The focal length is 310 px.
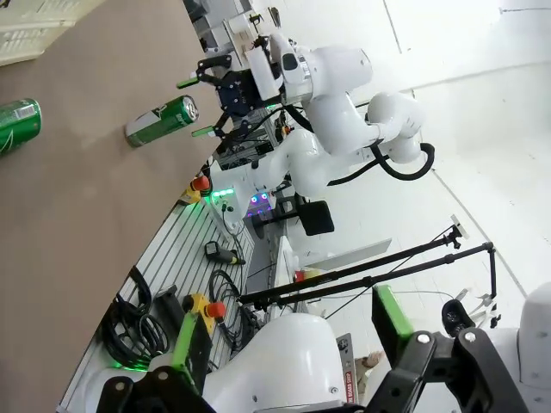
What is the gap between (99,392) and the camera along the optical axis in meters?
0.376

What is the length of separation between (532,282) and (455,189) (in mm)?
1932

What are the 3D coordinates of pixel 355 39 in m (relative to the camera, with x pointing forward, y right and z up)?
(3.801, 1.059, 2.606)

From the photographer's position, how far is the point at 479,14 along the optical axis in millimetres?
3196

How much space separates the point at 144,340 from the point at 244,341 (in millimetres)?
475

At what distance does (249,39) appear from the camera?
2.523m

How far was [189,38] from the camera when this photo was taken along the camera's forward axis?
33.93 inches

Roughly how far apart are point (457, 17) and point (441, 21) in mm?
300

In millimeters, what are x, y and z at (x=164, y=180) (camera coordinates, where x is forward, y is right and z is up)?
(584, -233, 85)

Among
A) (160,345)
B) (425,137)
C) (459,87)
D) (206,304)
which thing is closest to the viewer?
(160,345)

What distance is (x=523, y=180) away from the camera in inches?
134.53

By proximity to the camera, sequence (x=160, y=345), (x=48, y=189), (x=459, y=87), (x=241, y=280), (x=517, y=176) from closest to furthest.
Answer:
1. (x=48, y=189)
2. (x=160, y=345)
3. (x=241, y=280)
4. (x=517, y=176)
5. (x=459, y=87)

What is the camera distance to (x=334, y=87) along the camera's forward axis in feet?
1.623

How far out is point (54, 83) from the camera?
325mm

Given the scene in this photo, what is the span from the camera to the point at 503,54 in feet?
11.420

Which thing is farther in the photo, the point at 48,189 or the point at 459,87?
the point at 459,87

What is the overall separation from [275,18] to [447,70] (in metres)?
2.914

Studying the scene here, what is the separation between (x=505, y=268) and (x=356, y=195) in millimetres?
2602

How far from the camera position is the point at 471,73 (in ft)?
12.483

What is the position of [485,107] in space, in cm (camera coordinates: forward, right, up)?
(406.9, 331.8, 187.1)

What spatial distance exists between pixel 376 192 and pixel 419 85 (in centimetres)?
180.7

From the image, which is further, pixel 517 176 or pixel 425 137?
pixel 425 137

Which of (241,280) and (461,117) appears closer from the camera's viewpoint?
(241,280)
